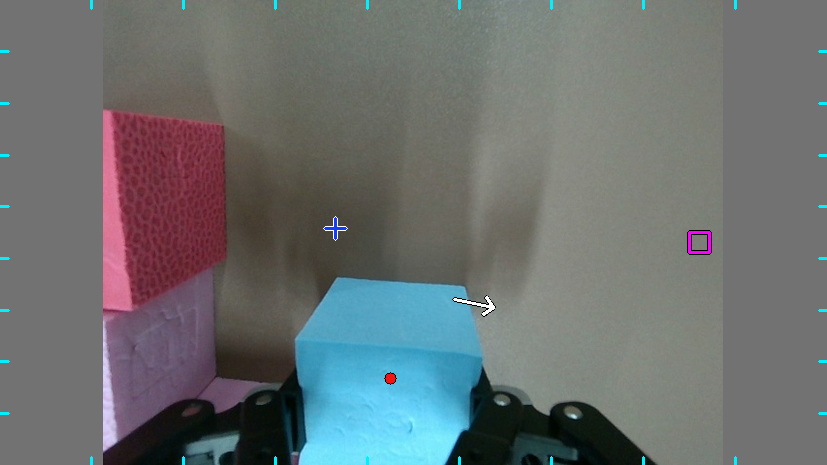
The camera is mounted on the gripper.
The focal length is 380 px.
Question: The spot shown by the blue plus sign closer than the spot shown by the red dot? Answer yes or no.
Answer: No.

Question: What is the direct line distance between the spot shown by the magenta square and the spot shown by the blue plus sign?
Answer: 161 mm.

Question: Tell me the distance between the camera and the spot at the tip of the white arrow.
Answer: 173 mm.

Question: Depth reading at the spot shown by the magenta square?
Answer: 163 mm.

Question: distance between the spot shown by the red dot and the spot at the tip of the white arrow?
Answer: 73 mm.

